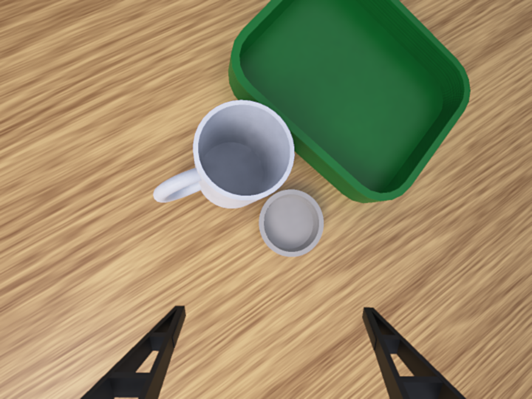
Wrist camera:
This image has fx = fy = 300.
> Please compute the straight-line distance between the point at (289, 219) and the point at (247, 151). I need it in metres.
0.082 m
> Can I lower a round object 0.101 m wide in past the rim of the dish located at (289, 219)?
no
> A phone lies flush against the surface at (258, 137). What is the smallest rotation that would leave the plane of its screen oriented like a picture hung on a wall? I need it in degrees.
0 degrees
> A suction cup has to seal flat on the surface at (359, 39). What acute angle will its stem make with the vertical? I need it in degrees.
0 degrees
